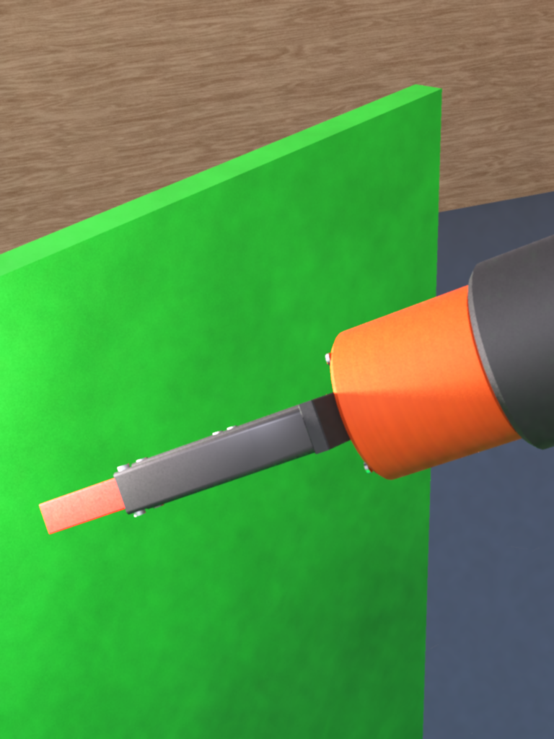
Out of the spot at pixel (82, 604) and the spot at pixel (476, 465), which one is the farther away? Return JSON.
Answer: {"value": "spot at pixel (476, 465)"}
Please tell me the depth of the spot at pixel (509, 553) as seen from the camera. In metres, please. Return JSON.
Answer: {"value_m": 2.47}
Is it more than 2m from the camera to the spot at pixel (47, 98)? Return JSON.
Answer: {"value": true}
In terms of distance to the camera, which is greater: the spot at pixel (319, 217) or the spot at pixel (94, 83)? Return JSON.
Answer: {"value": "spot at pixel (94, 83)"}
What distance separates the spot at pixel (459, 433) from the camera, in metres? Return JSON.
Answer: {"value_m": 0.51}
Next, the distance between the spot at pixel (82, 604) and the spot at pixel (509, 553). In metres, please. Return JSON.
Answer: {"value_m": 1.81}
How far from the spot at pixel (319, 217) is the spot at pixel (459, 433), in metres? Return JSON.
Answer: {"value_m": 0.35}
